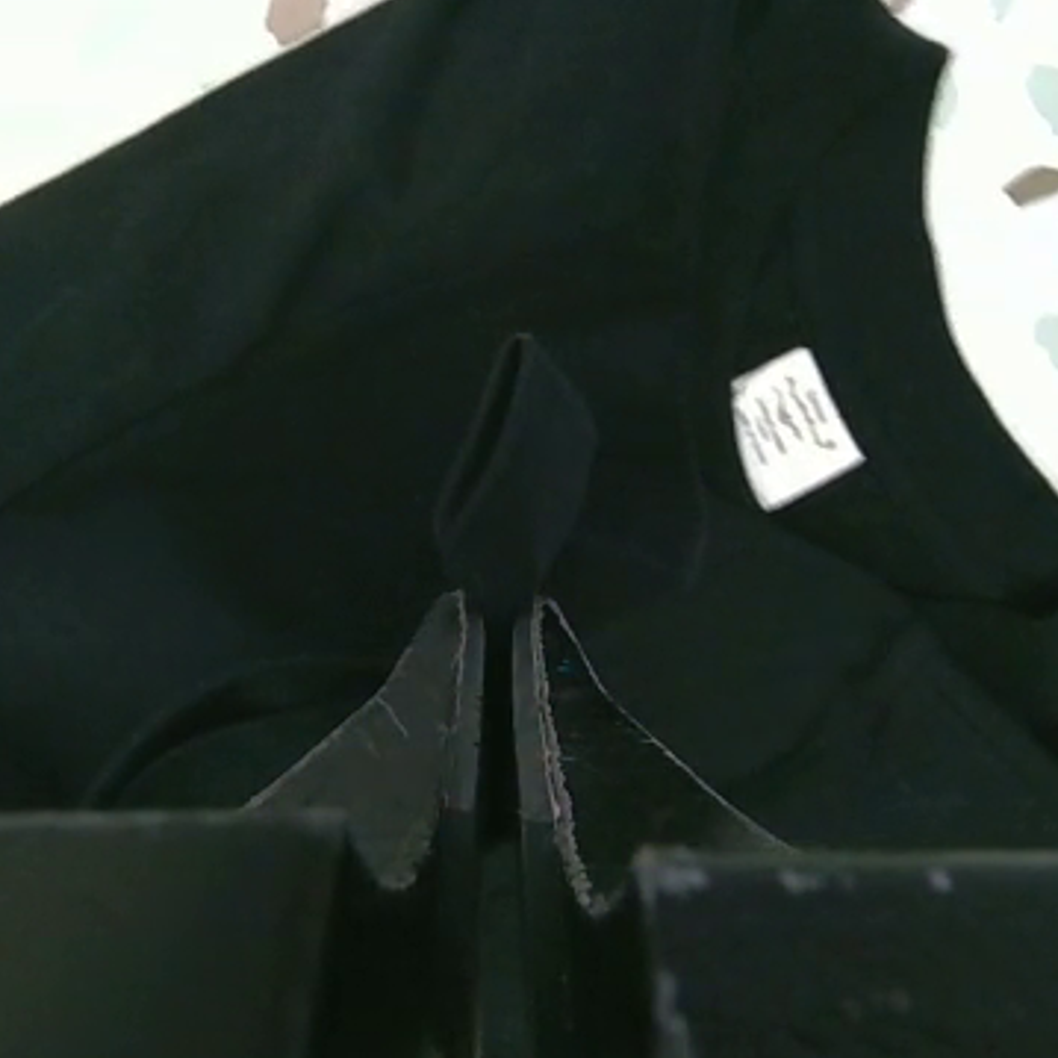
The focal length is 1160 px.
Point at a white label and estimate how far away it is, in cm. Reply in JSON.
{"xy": [788, 425], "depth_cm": 27.0}
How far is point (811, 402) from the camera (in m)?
0.27
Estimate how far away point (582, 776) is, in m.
0.09
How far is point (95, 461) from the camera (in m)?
0.26
